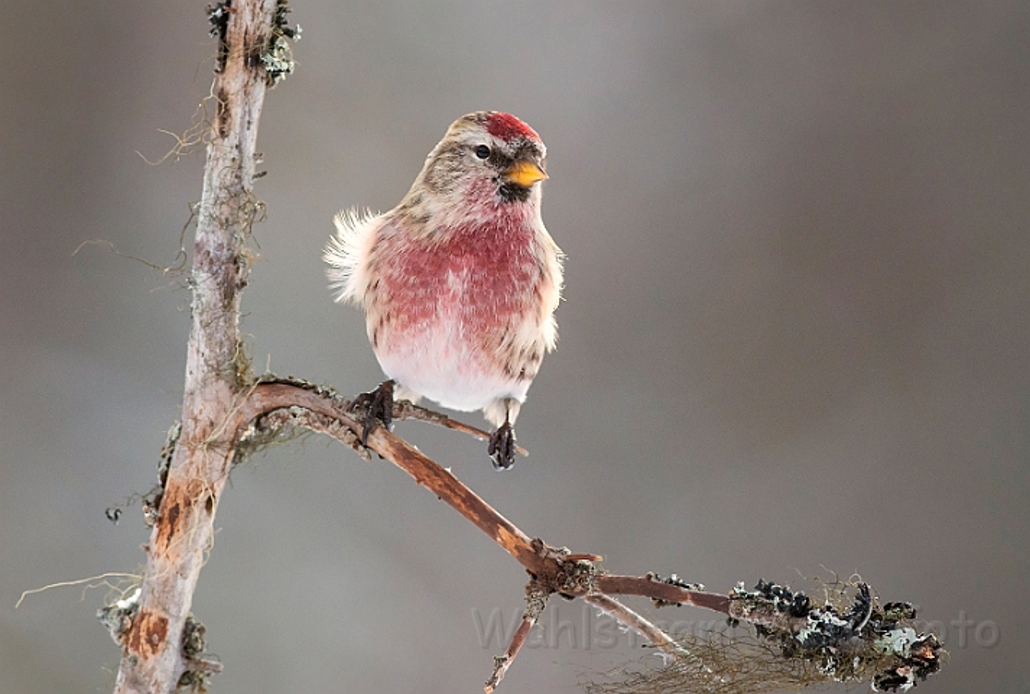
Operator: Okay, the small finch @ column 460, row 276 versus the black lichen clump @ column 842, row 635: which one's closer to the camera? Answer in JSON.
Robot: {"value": "black lichen clump"}
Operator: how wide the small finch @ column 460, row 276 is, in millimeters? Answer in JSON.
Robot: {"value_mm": 65}
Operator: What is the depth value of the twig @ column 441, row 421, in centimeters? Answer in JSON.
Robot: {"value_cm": 39.7}
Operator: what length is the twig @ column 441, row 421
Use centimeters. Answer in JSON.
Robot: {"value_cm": 3.7}
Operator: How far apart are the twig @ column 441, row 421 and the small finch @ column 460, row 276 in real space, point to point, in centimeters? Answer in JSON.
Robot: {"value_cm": 4.2}
